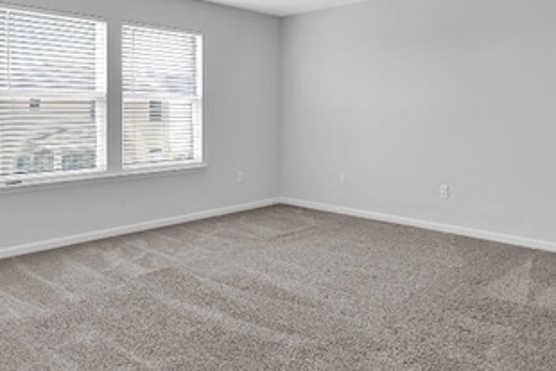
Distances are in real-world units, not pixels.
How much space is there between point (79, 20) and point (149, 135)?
1.38 metres

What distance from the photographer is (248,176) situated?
21.4ft

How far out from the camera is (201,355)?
111 inches

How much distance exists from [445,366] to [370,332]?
52 cm

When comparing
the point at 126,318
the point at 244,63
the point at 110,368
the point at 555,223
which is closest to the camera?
the point at 110,368

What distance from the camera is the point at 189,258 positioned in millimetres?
4527

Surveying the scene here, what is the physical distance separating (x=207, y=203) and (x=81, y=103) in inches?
72.6

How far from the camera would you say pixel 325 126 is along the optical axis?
244 inches

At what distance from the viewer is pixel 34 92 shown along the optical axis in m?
4.69

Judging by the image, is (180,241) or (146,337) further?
(180,241)

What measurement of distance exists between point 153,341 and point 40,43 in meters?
3.13

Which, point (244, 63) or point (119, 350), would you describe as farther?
point (244, 63)

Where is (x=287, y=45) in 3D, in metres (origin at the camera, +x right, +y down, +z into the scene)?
(0.15, -1.92, 6.52)

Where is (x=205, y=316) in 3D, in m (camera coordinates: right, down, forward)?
(-0.43, 0.79, 3.33)

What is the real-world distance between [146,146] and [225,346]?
3.21m

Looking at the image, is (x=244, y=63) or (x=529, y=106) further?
(x=244, y=63)

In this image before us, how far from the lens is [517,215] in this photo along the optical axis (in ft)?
14.8

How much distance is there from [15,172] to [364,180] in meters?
3.52

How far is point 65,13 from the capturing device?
187 inches

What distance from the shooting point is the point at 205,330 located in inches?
123

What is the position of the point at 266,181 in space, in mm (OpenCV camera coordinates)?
(-123, -86, 6744)

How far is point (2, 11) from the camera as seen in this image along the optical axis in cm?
446

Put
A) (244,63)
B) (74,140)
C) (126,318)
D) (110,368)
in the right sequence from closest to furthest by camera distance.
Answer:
(110,368) → (126,318) → (74,140) → (244,63)
